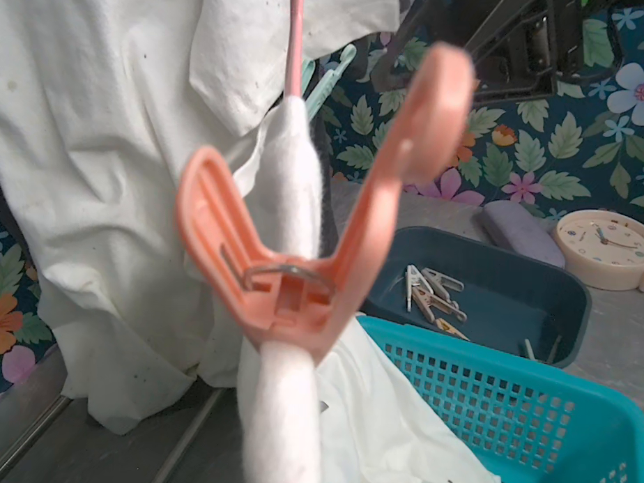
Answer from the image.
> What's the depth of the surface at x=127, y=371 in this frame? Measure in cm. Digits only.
44.0
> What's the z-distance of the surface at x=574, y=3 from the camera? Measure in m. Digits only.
0.306
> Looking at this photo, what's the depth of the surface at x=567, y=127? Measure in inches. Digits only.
29.8
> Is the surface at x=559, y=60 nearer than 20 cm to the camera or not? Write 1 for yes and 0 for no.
0
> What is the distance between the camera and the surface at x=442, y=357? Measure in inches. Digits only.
17.6
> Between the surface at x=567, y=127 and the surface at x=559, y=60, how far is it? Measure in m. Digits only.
0.494
